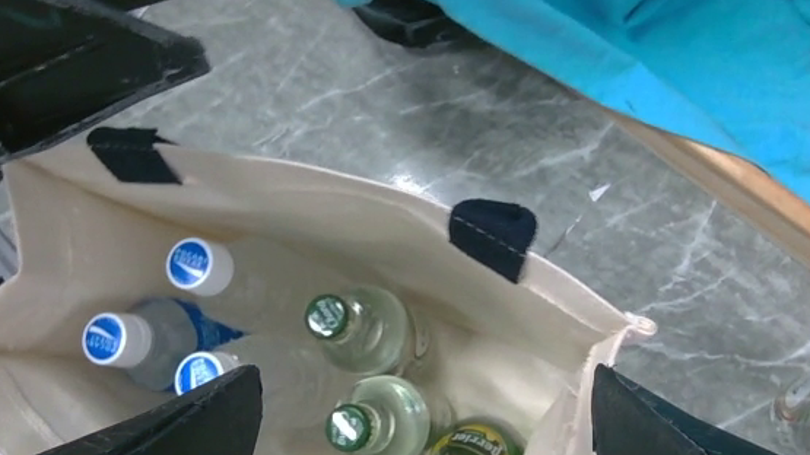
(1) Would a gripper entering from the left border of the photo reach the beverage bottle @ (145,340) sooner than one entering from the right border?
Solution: yes
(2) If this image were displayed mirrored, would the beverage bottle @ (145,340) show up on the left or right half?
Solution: right
